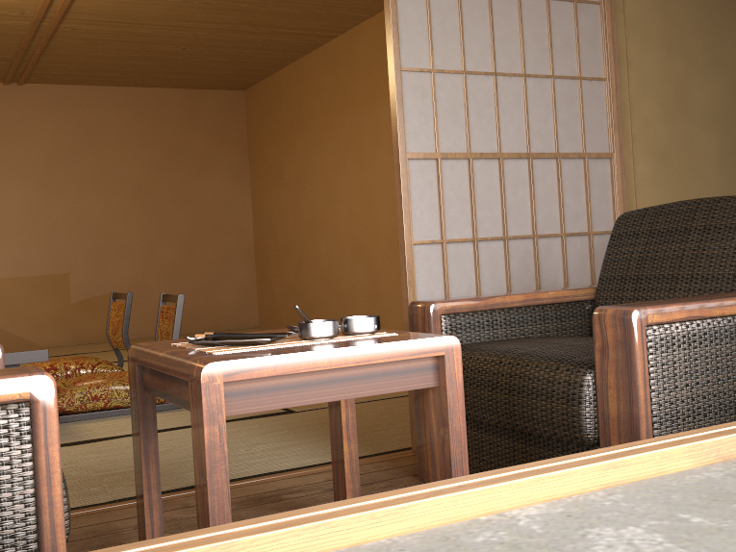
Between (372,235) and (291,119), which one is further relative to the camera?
(291,119)

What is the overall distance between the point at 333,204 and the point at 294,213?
0.81 metres

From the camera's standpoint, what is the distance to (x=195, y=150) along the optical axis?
8.63 metres

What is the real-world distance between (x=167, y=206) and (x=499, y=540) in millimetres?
7969

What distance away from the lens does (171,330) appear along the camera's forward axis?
419 cm

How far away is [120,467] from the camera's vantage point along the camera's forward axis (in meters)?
2.88

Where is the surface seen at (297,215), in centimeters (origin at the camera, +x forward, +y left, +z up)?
(792, 66, 56)

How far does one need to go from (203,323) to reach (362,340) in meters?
7.17

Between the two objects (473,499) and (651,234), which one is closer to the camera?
(473,499)

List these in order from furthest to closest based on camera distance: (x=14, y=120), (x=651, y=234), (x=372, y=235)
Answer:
(x=14, y=120) → (x=372, y=235) → (x=651, y=234)

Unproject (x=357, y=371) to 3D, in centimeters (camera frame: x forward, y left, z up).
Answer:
(162, 2, -18)

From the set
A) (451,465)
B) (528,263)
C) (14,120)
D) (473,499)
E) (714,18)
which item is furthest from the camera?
(14,120)

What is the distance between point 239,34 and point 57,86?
233 centimetres

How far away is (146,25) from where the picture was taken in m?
6.26

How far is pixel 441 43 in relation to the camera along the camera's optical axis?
3929 mm

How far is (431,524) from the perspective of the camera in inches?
36.2

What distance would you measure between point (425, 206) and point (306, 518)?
2.65 meters

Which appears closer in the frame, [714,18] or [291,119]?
[714,18]

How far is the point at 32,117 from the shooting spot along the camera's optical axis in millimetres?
7850

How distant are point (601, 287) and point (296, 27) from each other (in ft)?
15.1

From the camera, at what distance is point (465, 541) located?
2.84ft

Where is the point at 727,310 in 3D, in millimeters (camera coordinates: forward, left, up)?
(1896, -778, -73)

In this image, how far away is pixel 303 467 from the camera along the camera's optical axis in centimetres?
275
